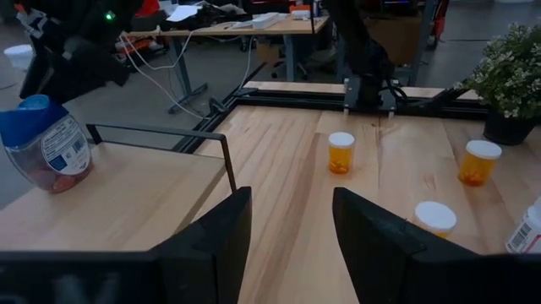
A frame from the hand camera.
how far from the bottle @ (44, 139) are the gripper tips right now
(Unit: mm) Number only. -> 273
